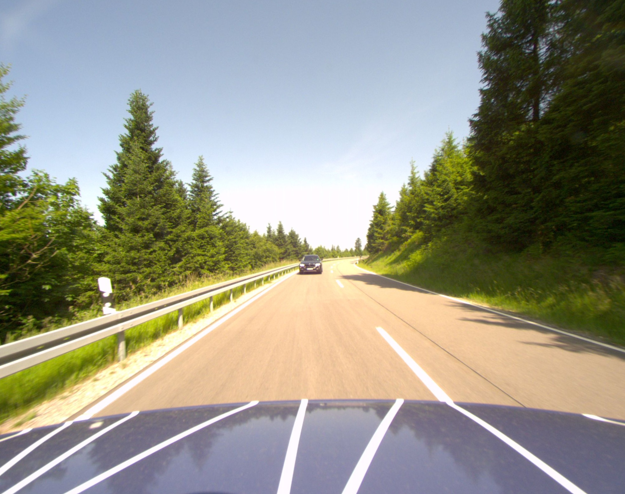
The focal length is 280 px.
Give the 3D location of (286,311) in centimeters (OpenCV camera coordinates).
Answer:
(-85, 201, 867)

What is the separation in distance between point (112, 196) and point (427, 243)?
25.5m

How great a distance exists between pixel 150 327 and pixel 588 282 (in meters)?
11.6

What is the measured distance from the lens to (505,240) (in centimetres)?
1275

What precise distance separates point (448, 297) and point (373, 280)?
6.90 metres

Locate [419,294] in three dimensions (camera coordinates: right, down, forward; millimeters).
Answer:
(4442, 2019, 11908)

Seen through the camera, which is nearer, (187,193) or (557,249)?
(557,249)

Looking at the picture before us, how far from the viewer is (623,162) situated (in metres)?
8.31

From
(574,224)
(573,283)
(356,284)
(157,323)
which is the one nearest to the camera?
(157,323)

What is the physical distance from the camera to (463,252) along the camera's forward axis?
59.6ft

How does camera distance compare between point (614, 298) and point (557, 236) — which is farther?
point (557, 236)

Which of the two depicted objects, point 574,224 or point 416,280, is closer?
point 574,224

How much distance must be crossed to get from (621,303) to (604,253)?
2686 millimetres

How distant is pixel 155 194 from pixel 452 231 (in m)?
21.6

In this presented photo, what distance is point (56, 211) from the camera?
8.82 metres

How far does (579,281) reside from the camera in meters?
8.85

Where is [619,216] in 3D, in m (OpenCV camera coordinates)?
(8.34, -0.81, 7.98)

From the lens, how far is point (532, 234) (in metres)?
12.9

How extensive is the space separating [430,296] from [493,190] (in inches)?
249

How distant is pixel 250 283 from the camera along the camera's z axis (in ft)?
41.9

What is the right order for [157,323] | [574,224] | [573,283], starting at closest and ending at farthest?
[157,323]
[573,283]
[574,224]

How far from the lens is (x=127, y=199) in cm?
1793

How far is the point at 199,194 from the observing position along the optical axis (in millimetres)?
27876
